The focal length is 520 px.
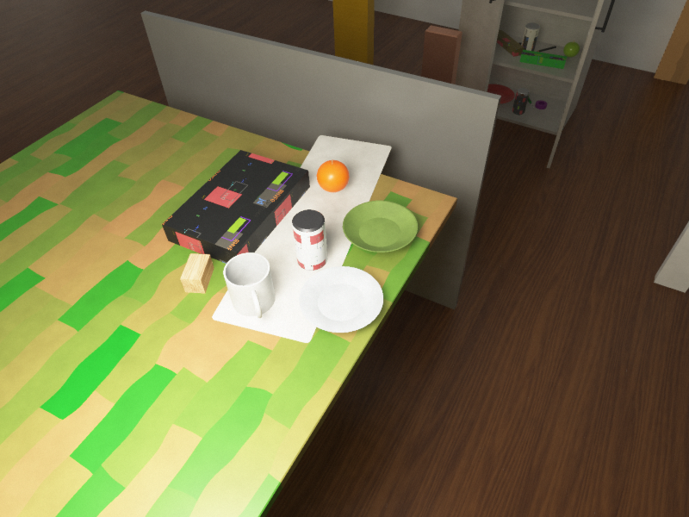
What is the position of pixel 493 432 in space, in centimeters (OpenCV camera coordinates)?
(43.8, 51.2, 154.5)

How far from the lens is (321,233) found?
41.45 inches

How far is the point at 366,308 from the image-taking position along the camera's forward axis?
1.037m

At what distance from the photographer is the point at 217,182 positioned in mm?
1247

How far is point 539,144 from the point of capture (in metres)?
2.511

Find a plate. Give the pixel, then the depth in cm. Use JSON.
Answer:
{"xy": [341, 299], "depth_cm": 105.9}

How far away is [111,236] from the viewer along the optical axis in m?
1.210

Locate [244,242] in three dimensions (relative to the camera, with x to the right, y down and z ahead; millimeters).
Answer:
(-212, -34, 1107)

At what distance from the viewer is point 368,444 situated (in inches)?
60.24

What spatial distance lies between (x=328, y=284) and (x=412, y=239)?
0.696 feet

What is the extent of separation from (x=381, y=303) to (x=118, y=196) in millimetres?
735

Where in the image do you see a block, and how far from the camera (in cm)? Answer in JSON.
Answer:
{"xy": [197, 273], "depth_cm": 106.7}

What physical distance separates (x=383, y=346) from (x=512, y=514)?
61.6cm

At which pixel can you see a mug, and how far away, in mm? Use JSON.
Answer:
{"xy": [249, 275], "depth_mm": 1077}

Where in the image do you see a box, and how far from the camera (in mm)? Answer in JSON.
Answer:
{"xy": [237, 207], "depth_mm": 1184}

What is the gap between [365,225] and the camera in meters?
1.205

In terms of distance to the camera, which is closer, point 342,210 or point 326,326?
point 326,326

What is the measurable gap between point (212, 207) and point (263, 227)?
0.131m

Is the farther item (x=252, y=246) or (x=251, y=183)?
(x=251, y=183)

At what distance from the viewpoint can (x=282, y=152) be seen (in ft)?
4.638

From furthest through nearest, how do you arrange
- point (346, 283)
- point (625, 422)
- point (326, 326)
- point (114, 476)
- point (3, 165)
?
point (625, 422), point (3, 165), point (346, 283), point (326, 326), point (114, 476)
